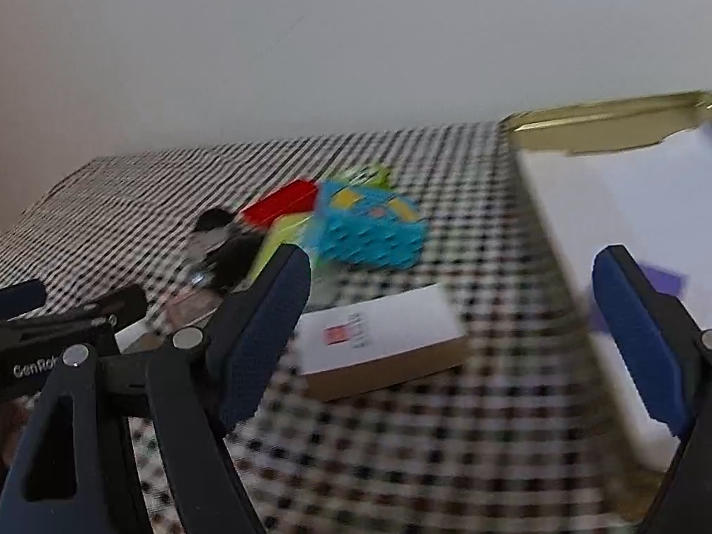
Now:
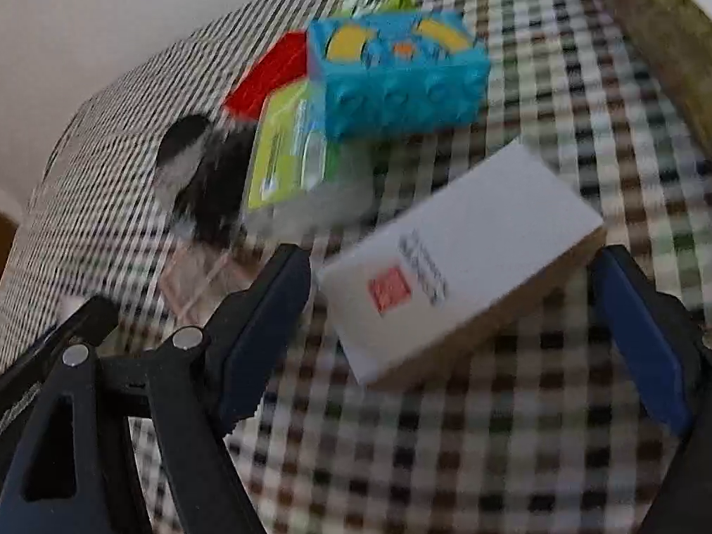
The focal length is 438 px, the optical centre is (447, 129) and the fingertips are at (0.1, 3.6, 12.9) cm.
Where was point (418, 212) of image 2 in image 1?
[364, 304]
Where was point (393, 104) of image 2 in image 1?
[363, 241]
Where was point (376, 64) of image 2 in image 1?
[358, 215]
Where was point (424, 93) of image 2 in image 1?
[383, 240]
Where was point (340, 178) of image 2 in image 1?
[319, 276]
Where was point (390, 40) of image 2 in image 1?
[371, 204]
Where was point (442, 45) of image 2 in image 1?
[400, 216]
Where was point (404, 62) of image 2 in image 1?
[375, 219]
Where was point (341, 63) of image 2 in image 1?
[337, 209]
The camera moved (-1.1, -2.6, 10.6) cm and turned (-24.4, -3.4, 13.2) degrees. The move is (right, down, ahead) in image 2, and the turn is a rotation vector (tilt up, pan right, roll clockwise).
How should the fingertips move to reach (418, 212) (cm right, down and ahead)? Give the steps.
Match in image 1: (364, 304)
Lens distortion: too large to triangulate
Estimated depth ≈ 12.7 cm
Right of the camera = (x - centre x) * depth / focal length = (418 - 447) * 12.7 / 438 = -0.8 cm
Down from the camera = (y - centre y) * depth / focal length = (212 - 129) * 12.7 / 438 = 2.4 cm
From the fingertips = (right, down, depth) - fingertips = (-0.8, 2.4, 12.7) - (0.1, 3.6, 12.9) = (-0.9, -1.2, -0.2) cm
Between the fingers? maybe
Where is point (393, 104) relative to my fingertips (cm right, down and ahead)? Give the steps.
Match in image 1: (363, 241)
Lens distortion: too large to triangulate
Estimated depth ≈ 15.1 cm
Right of the camera = (x - centre x) * depth / focal length = (393 - 447) * 15.1 / 438 = -1.9 cm
Down from the camera = (y - centre y) * depth / focal length = (104 - 129) * 15.1 / 438 = -0.9 cm
From the fingertips = (right, down, depth) - fingertips = (-1.9, -0.9, 15.1) - (0.1, 3.6, 12.9) = (-2.0, -4.5, 2.2) cm
Between the fingers? no
